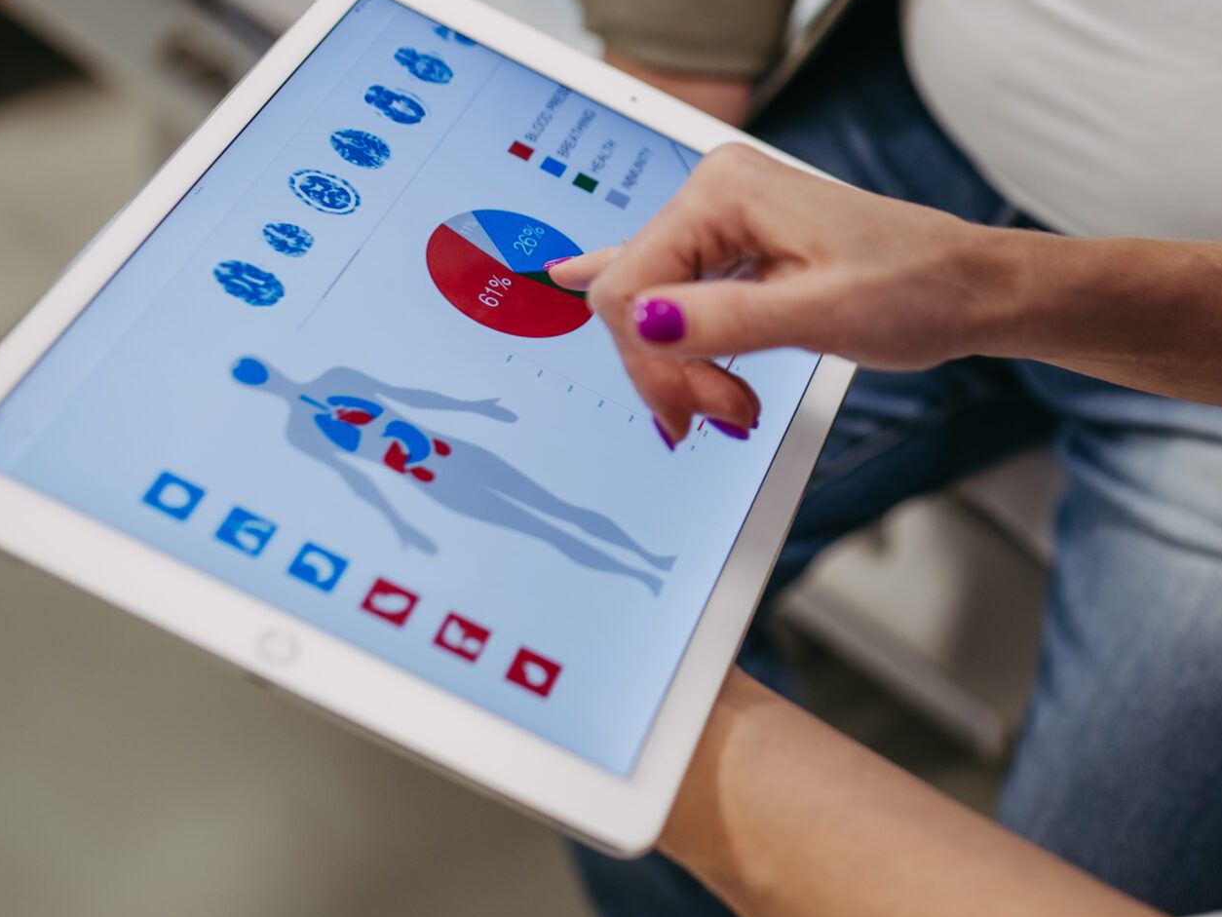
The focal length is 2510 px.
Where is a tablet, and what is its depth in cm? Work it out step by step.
Position in the image: (397, 413)
Edges: (150, 188), (711, 698)
Size in pixels = √((711 - 150)² + (698 - 188)²) = 758 px
Physical size ≈ 20.5 cm
Depth = focal length · physical size / size in pixels = 2510 · 20.5 / 758 = 67.9 cm
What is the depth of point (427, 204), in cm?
73.3
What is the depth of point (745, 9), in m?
0.998
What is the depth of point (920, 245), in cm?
67.3
